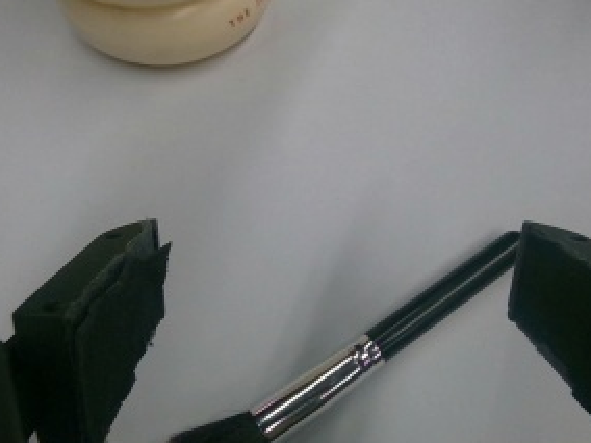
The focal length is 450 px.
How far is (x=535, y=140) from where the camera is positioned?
0.201 meters

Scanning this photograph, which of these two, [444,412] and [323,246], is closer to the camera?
[444,412]

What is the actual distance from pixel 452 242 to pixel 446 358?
4.6 cm

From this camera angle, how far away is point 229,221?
0.183 m

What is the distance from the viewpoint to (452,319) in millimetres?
169

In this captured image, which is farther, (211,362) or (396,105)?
(396,105)

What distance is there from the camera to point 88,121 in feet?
0.661

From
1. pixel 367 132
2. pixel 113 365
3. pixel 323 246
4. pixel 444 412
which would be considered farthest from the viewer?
pixel 367 132

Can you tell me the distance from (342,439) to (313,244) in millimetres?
71

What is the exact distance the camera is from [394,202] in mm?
187

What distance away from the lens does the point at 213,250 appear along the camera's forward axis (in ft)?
0.583

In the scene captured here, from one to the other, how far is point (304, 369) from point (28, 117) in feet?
0.537

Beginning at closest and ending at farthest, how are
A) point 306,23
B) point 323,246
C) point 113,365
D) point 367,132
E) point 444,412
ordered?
point 113,365, point 444,412, point 323,246, point 367,132, point 306,23

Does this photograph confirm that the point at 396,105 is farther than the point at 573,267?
Yes

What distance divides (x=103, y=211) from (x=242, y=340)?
0.078m

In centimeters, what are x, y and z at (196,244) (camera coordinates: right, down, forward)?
(-3.9, 0.9, 17.9)

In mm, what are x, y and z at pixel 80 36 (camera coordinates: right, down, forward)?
(-106, -91, 221)

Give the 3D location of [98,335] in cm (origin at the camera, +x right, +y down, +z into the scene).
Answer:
(-3.1, 1.8, 7.0)

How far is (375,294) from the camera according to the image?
17.2cm

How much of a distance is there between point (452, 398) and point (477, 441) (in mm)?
15

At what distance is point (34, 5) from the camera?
229mm

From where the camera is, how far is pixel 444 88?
212 mm

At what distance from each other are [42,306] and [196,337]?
0.340ft
